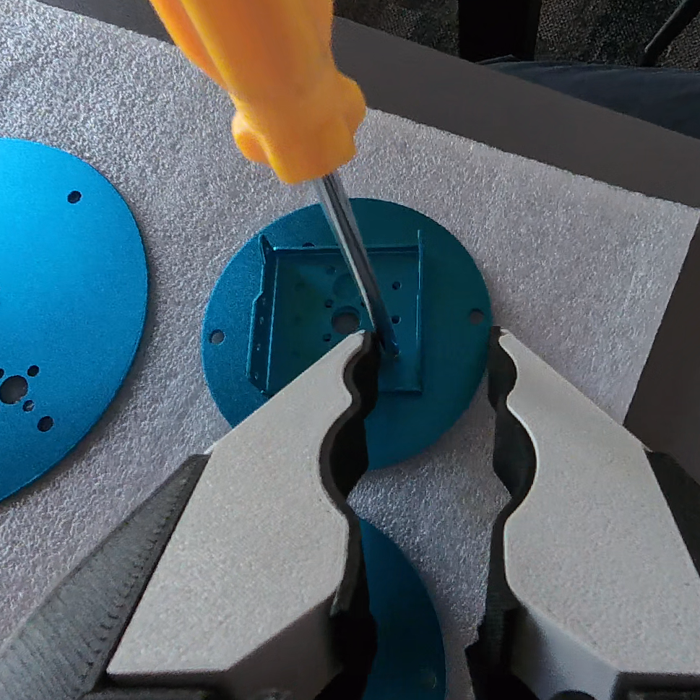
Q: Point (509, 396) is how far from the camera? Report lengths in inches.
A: Around 4.1 inches.
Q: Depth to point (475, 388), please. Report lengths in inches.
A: That's 5.9 inches.
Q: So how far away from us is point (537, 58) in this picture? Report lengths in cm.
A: The camera is 104.6 centimetres from point (537, 58).
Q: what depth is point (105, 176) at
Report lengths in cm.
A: Maybe 19.9 centimetres.
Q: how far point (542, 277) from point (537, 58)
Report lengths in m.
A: Close to 1.059 metres.
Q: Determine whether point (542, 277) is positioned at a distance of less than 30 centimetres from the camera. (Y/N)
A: Y.
